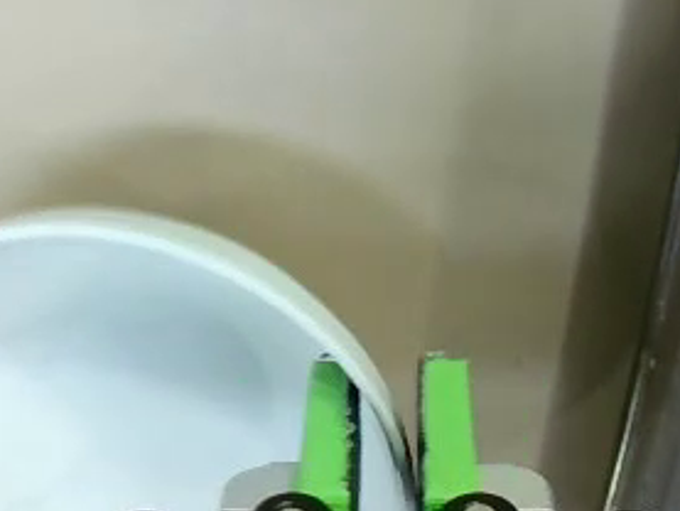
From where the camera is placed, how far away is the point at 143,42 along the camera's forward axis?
6.80 inches

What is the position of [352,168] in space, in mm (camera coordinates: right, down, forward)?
(2, -17, 179)

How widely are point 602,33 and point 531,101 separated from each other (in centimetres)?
2.0

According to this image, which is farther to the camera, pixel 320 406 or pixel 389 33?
pixel 389 33

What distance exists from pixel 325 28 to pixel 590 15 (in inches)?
2.06

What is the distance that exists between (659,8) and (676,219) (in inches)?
1.75

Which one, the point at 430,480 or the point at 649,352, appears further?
the point at 649,352

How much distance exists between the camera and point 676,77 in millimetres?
168

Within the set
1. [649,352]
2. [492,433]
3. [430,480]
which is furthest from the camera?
[492,433]

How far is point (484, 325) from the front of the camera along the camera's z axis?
0.621ft

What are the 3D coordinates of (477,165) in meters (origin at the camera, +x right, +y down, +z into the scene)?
(0.028, -0.018, 0.177)

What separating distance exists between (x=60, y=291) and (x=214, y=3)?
0.216 feet

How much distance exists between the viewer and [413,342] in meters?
0.191

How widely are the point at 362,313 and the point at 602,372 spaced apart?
5.5 cm

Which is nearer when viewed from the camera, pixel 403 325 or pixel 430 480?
pixel 430 480

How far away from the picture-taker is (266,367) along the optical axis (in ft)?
0.603

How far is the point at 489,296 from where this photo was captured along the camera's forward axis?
7.36 inches

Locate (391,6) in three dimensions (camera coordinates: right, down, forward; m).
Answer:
(0.010, -0.048, 0.167)

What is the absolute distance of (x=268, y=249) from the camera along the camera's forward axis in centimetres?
18.6

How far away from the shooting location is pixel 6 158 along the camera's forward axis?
0.183 metres

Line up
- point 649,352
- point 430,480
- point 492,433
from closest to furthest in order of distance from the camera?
point 430,480, point 649,352, point 492,433

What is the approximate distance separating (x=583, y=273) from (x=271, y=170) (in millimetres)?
69

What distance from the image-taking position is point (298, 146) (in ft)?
0.584
